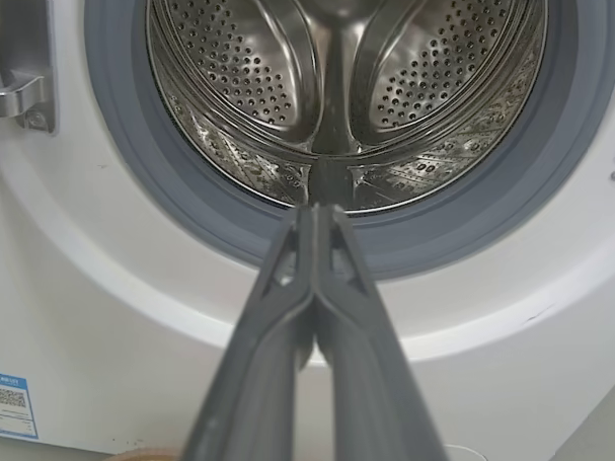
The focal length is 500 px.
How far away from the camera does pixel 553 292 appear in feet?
1.309

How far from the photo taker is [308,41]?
2.221 ft

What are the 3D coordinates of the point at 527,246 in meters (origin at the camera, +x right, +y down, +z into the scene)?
(0.173, 0.013, 0.388)

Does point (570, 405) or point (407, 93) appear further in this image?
point (407, 93)

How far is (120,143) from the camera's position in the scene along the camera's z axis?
35.0 centimetres

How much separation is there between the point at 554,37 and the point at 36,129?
365 millimetres

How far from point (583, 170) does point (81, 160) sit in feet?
1.192

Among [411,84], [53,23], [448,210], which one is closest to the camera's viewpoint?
[53,23]

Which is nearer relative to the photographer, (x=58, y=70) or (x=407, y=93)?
(x=58, y=70)

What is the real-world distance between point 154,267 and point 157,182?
0.084m

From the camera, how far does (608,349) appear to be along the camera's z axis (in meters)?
0.424

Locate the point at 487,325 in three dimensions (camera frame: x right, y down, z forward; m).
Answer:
(0.153, 0.081, 0.425)

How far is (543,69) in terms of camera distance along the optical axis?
350 mm

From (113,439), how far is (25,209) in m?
0.291

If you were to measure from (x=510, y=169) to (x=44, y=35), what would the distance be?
0.336 metres

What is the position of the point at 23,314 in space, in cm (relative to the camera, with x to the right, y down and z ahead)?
(-24.1, 7.1, 43.2)

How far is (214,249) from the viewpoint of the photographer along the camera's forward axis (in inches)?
16.00

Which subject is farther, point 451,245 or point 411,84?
point 411,84

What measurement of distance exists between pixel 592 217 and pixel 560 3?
0.160 m

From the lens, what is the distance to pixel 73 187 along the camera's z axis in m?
0.376

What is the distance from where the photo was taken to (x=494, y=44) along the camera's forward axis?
678mm

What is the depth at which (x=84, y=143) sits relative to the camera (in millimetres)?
354

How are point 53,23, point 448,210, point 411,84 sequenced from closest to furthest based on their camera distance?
point 53,23 → point 448,210 → point 411,84
